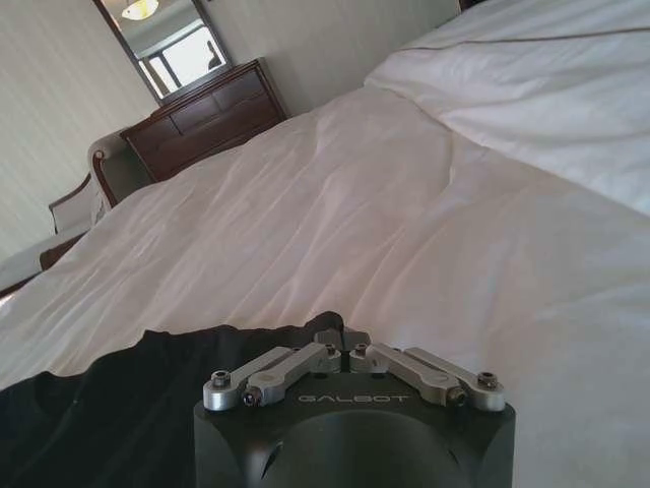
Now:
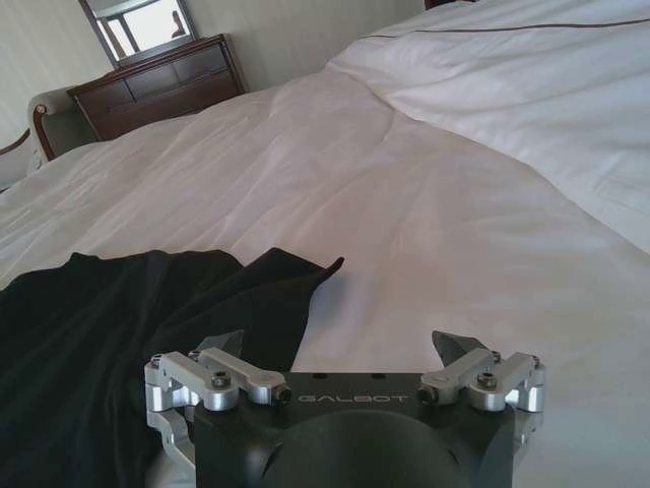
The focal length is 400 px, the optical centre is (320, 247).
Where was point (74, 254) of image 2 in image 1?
[147, 332]
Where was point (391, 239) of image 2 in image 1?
[489, 319]
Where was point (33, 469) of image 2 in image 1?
out of view
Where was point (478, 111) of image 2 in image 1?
[564, 141]
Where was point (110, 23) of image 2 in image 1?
[151, 62]
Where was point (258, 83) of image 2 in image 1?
[297, 104]
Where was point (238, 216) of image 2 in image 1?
[304, 279]
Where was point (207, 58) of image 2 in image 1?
[245, 85]
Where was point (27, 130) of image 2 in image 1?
[88, 175]
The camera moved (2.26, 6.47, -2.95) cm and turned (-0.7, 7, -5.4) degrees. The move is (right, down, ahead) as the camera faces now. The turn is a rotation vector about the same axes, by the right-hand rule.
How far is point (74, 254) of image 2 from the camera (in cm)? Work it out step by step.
Same point in image 1: (147, 332)
Lens distortion: small
Without the rotation = (147, 332) rotated by (0.7, -7, 5.4) degrees = (78, 312)
Shift in y = 312 - 254 = 58 px
Pixels from centre = 312 - 247 = 65 px
Depth = (focal length * move down - pixels from centre * move ahead) / shift = (400 * 6.47 - 65 * (-2.95)) / 58 = (2588 - (-191.75)) / 58 = 2779.75 / 58 = 47.9 cm
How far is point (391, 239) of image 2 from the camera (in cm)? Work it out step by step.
Same point in image 1: (489, 319)
Lens distortion: small
Without the rotation = (489, 319) rotated by (0.7, -7, 5.4) degrees = (427, 324)
Shift in y = 324 - 239 = 85 px
Pixels from centre = 324 - 247 = 77 px
Depth = (focal length * move down - pixels from centre * move ahead) / shift = (400 * 6.47 - 77 * (-2.95)) / 85 = (2588 - (-227.15)) / 85 = 2815.15 / 85 = 33.1 cm
